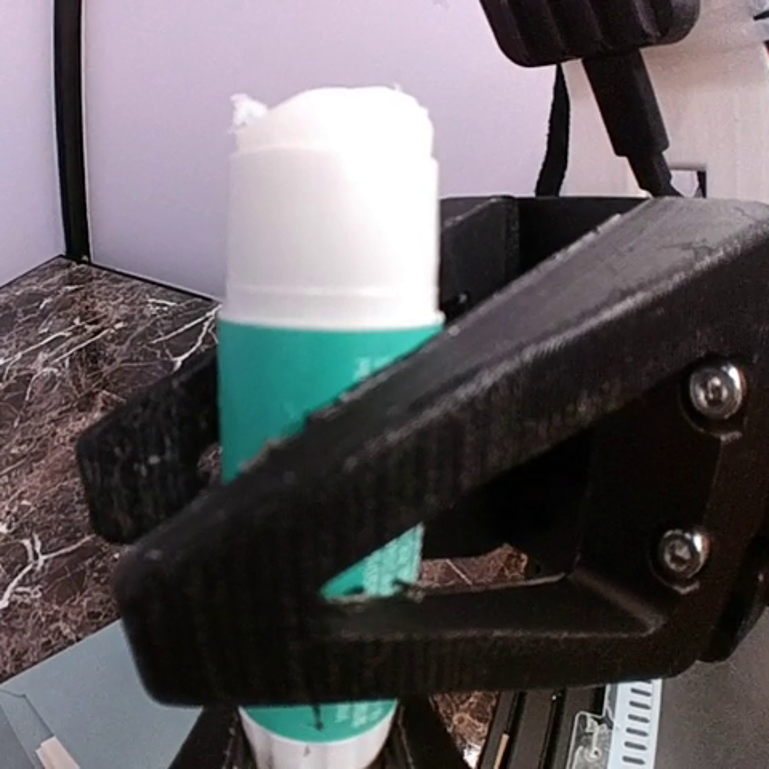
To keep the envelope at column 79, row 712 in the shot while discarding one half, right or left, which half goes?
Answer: right
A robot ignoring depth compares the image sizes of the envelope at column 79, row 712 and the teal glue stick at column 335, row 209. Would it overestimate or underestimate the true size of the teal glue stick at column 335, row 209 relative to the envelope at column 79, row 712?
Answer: overestimate
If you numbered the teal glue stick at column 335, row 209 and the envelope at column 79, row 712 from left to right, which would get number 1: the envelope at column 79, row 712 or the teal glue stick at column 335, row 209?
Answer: the envelope
